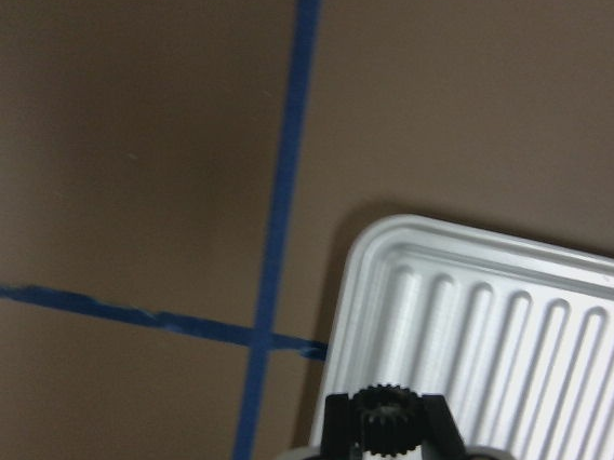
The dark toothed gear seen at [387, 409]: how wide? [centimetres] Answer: It's about 1.9 centimetres across.
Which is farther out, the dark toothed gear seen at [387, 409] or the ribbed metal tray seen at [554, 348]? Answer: Farther: the ribbed metal tray
